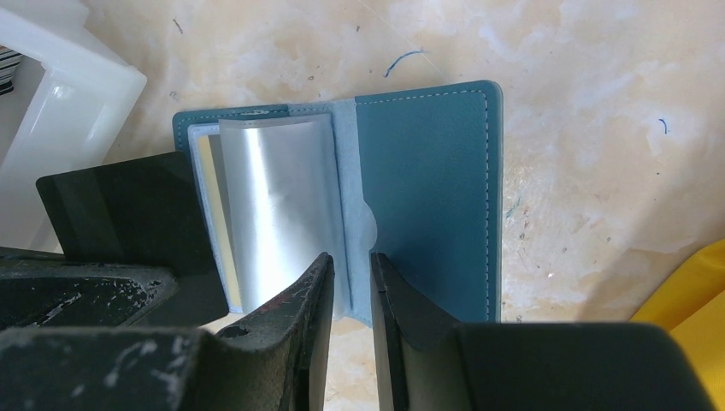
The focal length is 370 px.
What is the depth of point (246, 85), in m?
0.169
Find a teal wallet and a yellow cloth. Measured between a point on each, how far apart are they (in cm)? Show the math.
Teal wallet: pixel (419, 147), depth: about 12.4 cm
Yellow cloth: pixel (683, 307), depth: about 14.6 cm
Difference across the image: about 12.5 cm
Depth difference = 14.6 - 12.4 = 2.2 cm
Straight-line distance = sqrt(difference across the image^2 + depth difference^2) = sqrt(12.5^2 + 2.2^2) = 12.7 cm
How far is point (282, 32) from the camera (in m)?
0.161
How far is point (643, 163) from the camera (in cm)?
15.0
